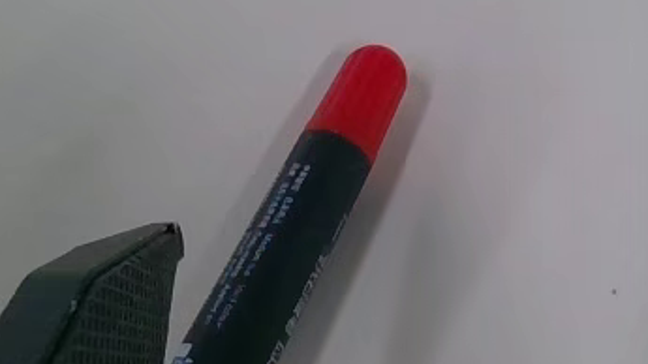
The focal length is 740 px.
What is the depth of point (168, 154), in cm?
17.7
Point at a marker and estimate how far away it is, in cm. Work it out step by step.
Location: (273, 297)
Opposite edges: (210, 293), (290, 332)
Span in pixels = √((290 - 210)² + (332 - 293)²) = 89 px
Real span ≈ 1.8 cm
Depth = focal length × real span / span in pixels = 740 × 1.8 / 89 = 15.0 cm
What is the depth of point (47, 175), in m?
0.172
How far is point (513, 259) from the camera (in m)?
0.166
